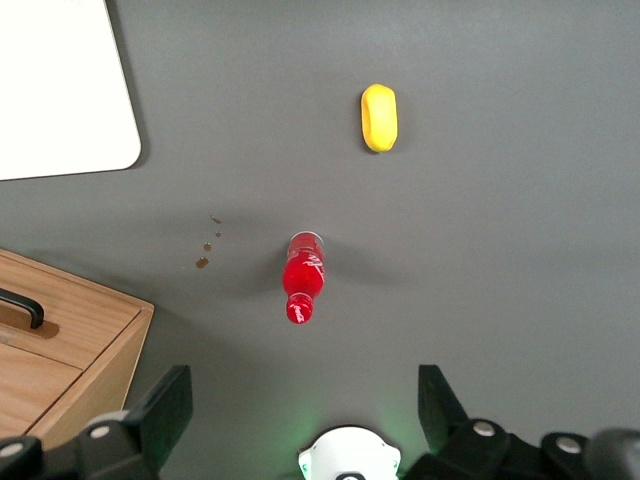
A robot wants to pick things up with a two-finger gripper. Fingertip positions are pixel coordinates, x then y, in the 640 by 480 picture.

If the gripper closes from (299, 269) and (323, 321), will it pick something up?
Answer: Yes

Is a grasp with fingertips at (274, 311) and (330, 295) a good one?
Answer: Yes

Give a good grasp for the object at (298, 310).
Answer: [[279, 292], [322, 296]]

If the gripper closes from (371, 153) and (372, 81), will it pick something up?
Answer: Yes

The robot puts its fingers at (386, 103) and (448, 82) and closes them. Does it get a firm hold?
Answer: No

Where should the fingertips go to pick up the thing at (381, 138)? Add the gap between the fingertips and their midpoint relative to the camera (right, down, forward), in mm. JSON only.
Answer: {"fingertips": [[354, 121], [401, 116]], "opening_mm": 61, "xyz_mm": [68, -158, 500]}

